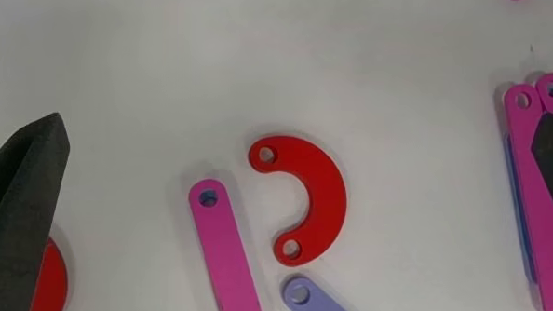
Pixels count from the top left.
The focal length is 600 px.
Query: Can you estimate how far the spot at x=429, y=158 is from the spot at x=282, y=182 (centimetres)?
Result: 8.3
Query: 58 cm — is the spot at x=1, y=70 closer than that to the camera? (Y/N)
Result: Y
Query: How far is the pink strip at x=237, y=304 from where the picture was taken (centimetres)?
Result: 30.1
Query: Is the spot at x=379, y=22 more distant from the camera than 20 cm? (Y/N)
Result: Y
